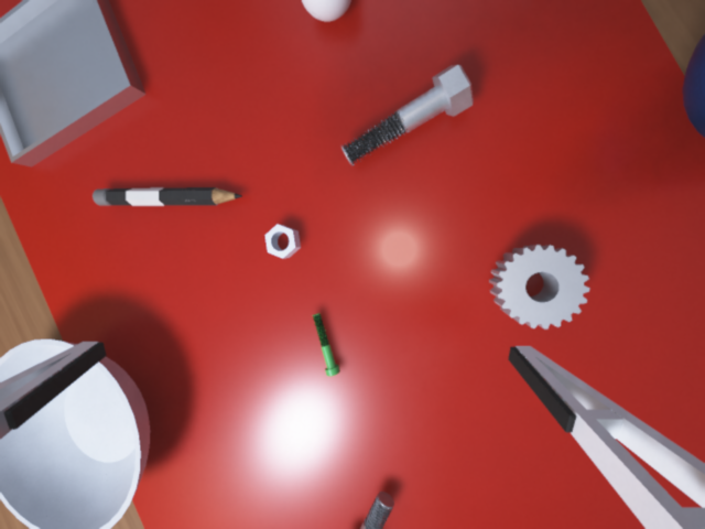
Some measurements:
From where the picture was taken, the bolt located at column 325, row 347 is about 0.180 m away.
The estimated distance from the surface at column 14, row 269 to the tray located at column 61, row 74 is 0.135 m.
From where the picture was taken, the tray located at column 61, row 74 is about 0.212 m away.
The pencil located at column 162, row 196 lies at roughly 0.193 m from the camera.
The distance from the camera to the bowl located at column 75, row 446 is 0.220 m.
